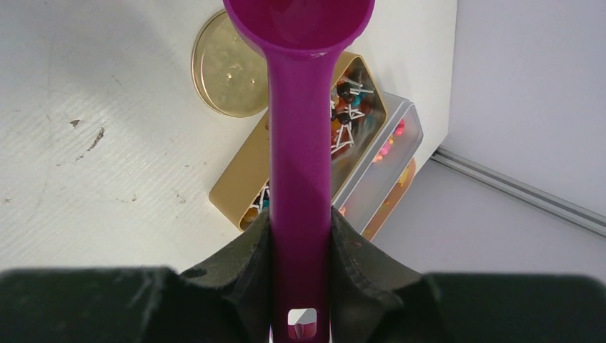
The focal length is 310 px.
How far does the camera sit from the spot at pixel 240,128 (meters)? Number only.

0.281

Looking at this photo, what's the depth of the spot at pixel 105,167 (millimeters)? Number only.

214

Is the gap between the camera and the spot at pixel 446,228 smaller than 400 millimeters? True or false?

false

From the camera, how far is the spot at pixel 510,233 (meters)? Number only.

0.613

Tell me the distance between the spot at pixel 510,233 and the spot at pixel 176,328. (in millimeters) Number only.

725

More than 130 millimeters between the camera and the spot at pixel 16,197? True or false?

true

